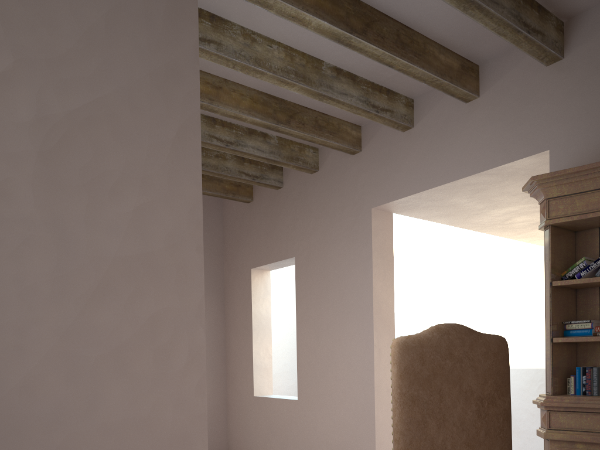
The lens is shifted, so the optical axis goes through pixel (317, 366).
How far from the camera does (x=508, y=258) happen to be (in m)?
6.42

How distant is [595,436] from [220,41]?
9.03 feet

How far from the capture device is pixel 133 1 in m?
0.75

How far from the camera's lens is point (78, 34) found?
0.70 meters

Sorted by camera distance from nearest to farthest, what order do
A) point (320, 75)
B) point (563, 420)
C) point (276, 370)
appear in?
1. point (563, 420)
2. point (320, 75)
3. point (276, 370)

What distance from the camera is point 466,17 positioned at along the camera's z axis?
2.84 m

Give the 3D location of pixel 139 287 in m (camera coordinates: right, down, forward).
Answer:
(-0.25, -0.11, 0.75)

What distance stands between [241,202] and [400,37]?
119 inches

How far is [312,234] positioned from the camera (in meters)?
4.67

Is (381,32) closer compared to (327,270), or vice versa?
(381,32)

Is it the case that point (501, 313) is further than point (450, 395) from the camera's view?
Yes

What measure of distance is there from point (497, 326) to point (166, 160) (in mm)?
6276

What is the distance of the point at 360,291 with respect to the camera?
4.21 metres

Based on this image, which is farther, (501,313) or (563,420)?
(501,313)

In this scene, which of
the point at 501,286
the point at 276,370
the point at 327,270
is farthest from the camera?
the point at 276,370

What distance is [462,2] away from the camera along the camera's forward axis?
7.93 feet

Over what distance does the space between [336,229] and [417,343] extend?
249 centimetres

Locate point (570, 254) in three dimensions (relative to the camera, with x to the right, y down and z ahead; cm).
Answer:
(133, -59, 279)

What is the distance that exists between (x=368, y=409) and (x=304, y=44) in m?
2.50

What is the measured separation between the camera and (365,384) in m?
4.19

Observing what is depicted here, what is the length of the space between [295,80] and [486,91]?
1189 millimetres

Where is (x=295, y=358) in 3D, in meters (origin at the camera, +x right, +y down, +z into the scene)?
(-0.40, -0.14, 9.30)

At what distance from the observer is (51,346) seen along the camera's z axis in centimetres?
68
